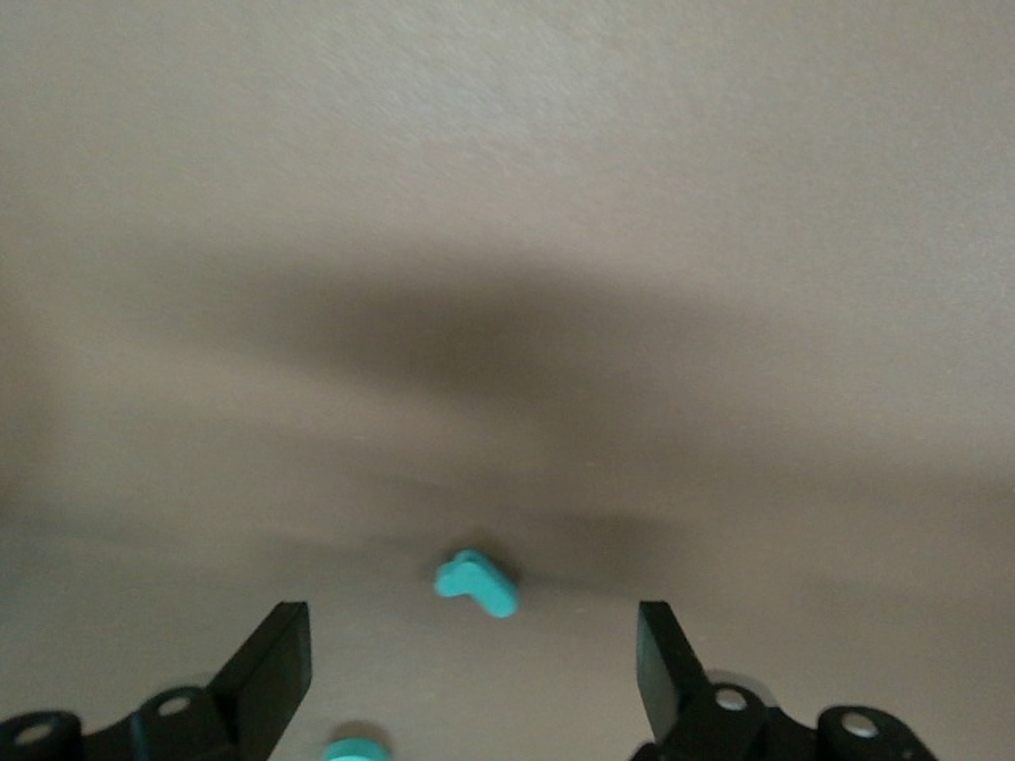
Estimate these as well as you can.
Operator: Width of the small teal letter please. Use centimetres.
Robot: 1.5
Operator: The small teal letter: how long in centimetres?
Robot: 2.8
